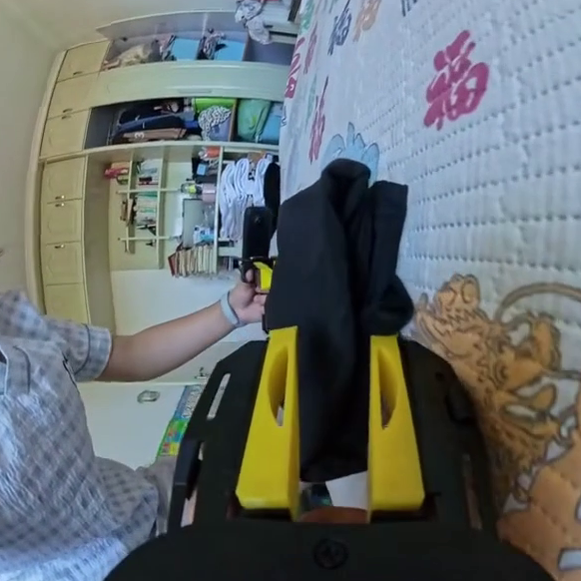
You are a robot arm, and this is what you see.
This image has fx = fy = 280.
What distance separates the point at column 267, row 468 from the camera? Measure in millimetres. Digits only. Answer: 61
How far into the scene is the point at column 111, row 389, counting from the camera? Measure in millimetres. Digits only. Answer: 1984
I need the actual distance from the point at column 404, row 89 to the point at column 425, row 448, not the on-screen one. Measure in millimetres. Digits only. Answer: 169
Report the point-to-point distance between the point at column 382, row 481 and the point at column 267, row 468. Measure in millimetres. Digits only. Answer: 29
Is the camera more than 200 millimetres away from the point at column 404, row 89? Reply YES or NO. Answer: NO.
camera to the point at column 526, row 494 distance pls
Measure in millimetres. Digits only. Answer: 44
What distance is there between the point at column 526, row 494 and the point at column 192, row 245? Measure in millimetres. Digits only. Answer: 2814
